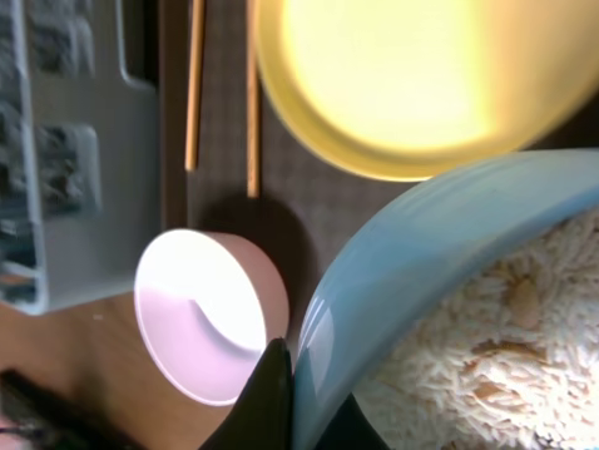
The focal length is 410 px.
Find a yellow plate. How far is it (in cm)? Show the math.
Position in the image: (419, 84)
Endpoints: (267, 89), (594, 89)
Apparent size = 594 − 267 = 327 px
True size ≈ 16.4 cm
Distance from the camera = focal length × true size ÷ apparent size = 410 × 16.4 ÷ 327 = 20.6 cm
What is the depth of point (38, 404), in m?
0.49
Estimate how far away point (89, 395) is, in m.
0.46
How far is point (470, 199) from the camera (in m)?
0.08
